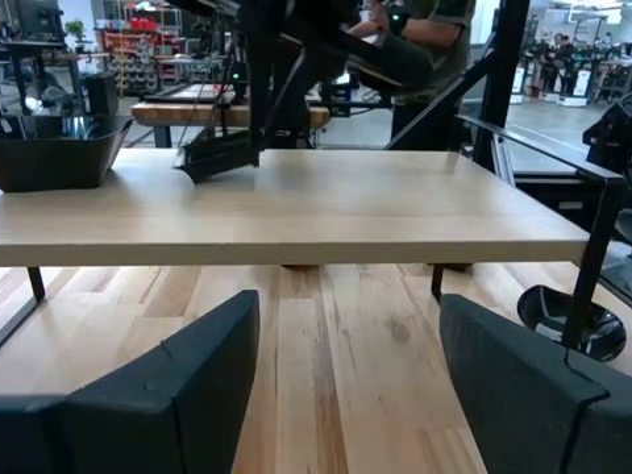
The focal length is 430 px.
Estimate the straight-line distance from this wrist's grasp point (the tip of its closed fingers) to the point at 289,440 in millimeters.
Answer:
217

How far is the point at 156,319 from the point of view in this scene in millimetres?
402

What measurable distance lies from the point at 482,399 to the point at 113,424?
7.1 cm

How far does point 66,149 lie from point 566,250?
30.2 centimetres

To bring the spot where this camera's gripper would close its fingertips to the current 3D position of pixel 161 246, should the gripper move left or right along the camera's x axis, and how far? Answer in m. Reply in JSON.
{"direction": "left", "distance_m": 0.090}

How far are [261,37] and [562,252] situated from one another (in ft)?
0.742

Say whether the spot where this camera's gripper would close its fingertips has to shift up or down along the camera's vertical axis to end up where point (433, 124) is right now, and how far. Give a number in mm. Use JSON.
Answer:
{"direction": "up", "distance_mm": 264}

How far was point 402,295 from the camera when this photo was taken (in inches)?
17.95

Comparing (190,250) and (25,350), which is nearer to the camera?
(190,250)

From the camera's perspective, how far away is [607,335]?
0.353 meters

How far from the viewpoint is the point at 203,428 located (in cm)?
6.6

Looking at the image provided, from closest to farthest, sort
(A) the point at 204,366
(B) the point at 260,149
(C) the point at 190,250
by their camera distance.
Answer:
(A) the point at 204,366 → (C) the point at 190,250 → (B) the point at 260,149

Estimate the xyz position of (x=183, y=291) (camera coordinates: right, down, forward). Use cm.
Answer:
(-13.7, 5.7, 44.3)

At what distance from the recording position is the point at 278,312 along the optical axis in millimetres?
424

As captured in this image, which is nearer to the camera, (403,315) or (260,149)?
(260,149)

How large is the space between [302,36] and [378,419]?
269 millimetres

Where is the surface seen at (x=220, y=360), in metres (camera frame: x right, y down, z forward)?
(-0.016, 0.021, 0.073)

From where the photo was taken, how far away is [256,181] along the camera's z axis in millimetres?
312

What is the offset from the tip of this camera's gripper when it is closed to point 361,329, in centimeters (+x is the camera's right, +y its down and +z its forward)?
(3.2, 6.8, 29.3)

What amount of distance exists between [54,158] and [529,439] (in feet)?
0.951

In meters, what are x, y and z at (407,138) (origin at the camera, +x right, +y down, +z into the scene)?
(0.201, -0.215, 0.935)

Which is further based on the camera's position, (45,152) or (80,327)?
(80,327)

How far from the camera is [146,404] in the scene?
5.2 cm

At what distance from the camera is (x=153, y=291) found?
0.445m

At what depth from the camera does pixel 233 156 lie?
0.303 m

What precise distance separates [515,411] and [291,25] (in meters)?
0.266

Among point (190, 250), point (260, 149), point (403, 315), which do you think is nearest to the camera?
point (190, 250)
